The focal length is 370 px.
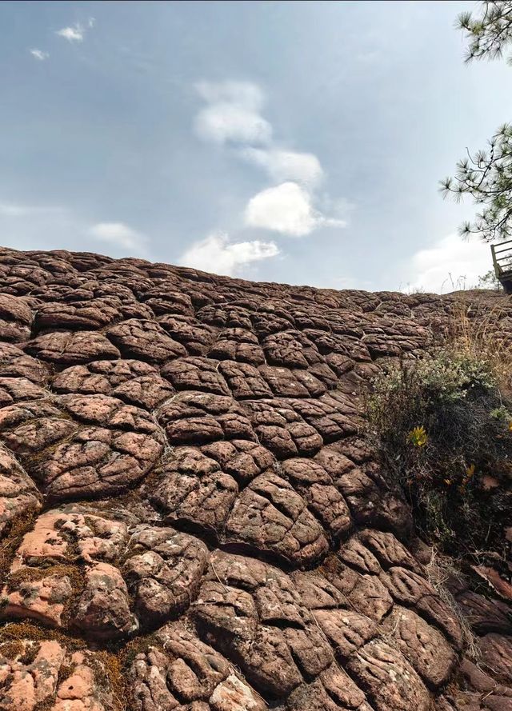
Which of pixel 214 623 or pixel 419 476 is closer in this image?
pixel 214 623

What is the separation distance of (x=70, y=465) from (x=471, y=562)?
387 centimetres

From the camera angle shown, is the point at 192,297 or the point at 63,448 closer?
the point at 63,448

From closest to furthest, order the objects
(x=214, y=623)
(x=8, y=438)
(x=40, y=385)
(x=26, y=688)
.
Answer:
1. (x=26, y=688)
2. (x=214, y=623)
3. (x=8, y=438)
4. (x=40, y=385)

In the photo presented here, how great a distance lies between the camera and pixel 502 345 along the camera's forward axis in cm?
670

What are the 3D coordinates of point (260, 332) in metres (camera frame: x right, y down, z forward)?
(0.08, -0.41, 6.55)

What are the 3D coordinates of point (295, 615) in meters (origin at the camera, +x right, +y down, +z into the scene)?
(0.28, 1.85, 2.63)

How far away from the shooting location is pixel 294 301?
8.80 metres

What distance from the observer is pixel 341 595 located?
10.00 feet

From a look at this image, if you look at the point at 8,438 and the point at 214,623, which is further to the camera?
the point at 8,438

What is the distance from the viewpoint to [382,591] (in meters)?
3.20

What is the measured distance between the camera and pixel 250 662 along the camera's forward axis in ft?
7.55

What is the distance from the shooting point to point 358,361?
21.8 feet

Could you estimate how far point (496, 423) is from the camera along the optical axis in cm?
478

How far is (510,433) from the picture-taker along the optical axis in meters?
4.71

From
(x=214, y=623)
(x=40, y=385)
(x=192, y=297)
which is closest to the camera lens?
(x=214, y=623)

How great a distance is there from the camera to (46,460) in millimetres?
3113

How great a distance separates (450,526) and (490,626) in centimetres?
90

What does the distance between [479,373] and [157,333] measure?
486 centimetres

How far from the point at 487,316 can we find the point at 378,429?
6.06m

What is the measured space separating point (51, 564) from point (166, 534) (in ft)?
2.55

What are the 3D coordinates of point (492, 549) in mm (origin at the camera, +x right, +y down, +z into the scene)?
(2359, 1932, 3691)

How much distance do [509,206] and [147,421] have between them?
7132 millimetres
